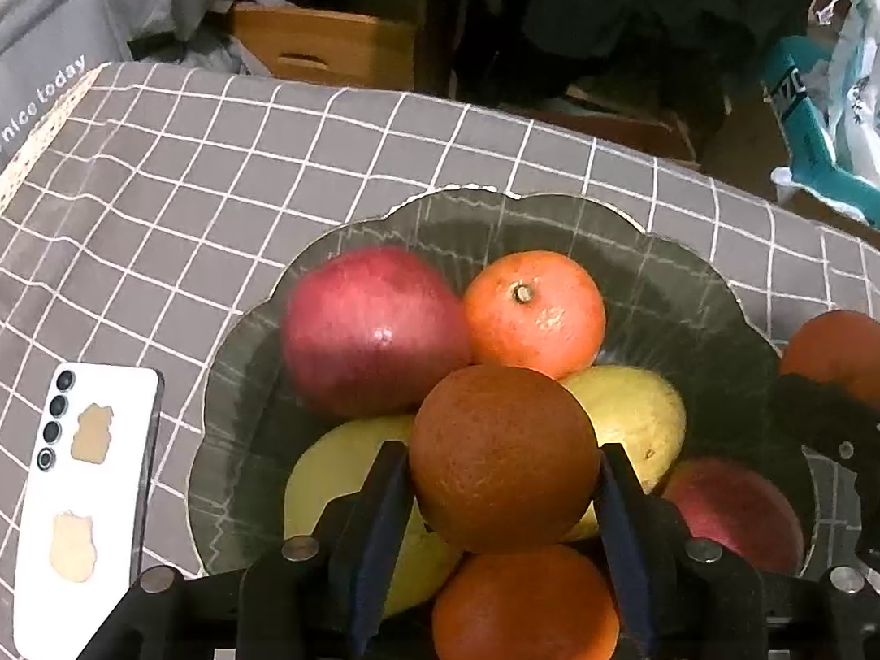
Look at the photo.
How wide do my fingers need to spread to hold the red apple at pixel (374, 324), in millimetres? approx. 66 mm
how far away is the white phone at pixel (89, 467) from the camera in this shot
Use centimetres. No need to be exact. approx. 17 cm
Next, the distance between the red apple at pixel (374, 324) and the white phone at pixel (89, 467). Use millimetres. approx. 168 mm
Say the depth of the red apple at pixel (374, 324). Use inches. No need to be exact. approx. 6 in
